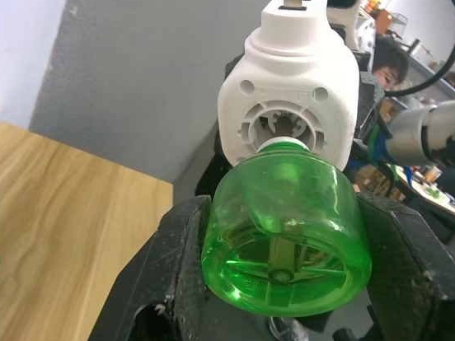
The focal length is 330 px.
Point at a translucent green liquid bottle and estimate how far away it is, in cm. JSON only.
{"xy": [284, 253], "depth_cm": 7.8}
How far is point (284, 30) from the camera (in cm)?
10.4
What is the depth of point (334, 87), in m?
0.106
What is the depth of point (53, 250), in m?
0.354
